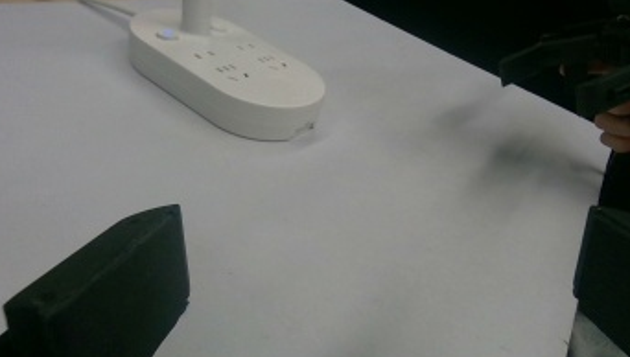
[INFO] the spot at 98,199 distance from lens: 0.226m
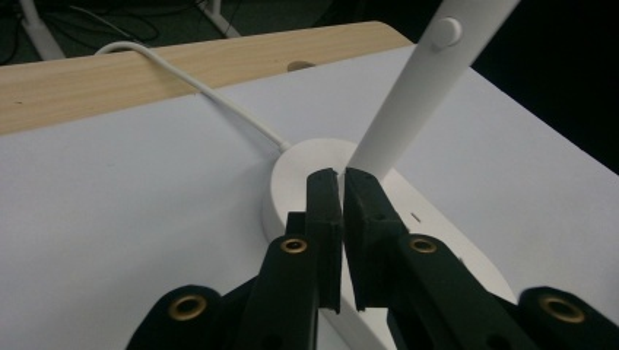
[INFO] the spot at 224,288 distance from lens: 0.172m
